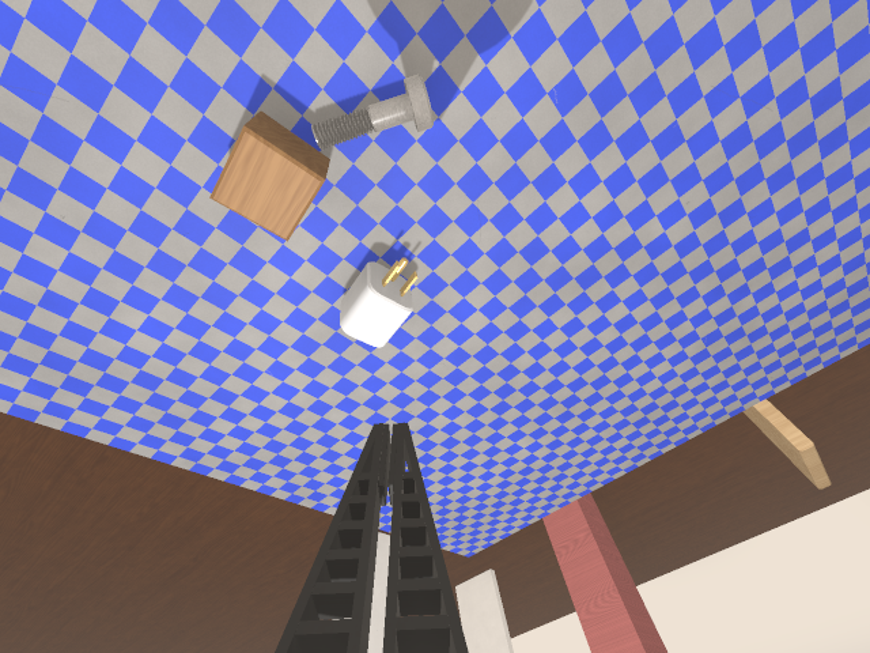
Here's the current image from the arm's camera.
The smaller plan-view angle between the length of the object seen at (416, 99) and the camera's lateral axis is 15 deg.
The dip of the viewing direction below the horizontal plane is 51 deg.
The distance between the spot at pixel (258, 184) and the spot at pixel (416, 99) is 0.079 m.
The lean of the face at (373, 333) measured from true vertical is 90 deg.
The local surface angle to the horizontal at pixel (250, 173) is 0 deg.
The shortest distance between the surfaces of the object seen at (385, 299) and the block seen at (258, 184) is 0.047 m.
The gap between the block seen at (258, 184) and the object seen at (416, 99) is 0.004 m.
